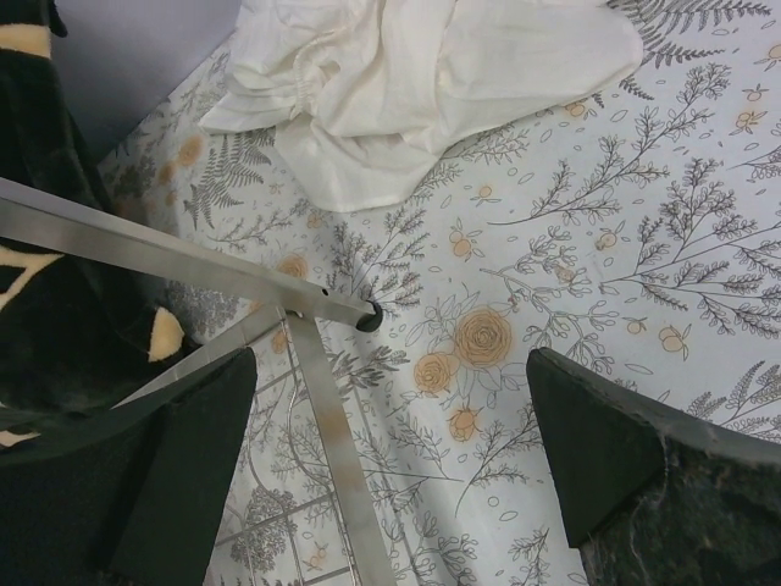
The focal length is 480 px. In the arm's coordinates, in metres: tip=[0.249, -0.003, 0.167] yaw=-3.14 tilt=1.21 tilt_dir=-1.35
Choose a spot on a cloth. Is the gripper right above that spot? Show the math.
Cloth: at (370, 86)
Where the gripper would land: (534, 395)
Error right in the picture ≈ -0.091 m
Error up in the picture ≈ 0.227 m
Picture right, in the arm's axes = (cos(yaw), sin(yaw)) = (cos(-3.14), sin(-3.14)) = (-1.000, -0.002)
Picture up, in the arm's axes = (-sin(yaw), cos(yaw)) = (0.002, -1.000)
Move = error right × picture right + error up × picture up = -0.091 × (-1.000, -0.002) + 0.227 × (0.002, -1.000) = (0.091, -0.227) m
Goal = tip + move = (0.249, -0.003) + (0.091, -0.227) = (0.340, -0.230) m
Distance to move = √(0.091² + (-0.227)²) = 0.245 m
Lined up (within 0.02 m)? 0.245 ≥ 0.02, so no
